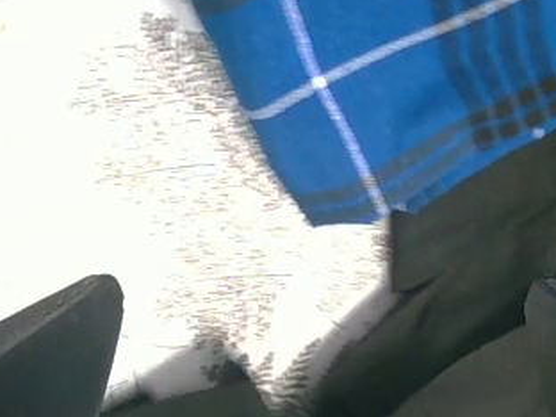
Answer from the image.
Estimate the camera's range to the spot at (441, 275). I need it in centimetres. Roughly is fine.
31 centimetres, roughly.
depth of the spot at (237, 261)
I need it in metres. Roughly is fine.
Its depth is about 0.29 metres.
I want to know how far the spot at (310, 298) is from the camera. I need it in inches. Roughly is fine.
The depth is 12 inches.
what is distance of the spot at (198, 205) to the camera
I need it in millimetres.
Looks like 279 millimetres.
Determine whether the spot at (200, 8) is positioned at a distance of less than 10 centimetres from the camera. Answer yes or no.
No.
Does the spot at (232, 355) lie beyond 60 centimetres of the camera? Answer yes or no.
No.
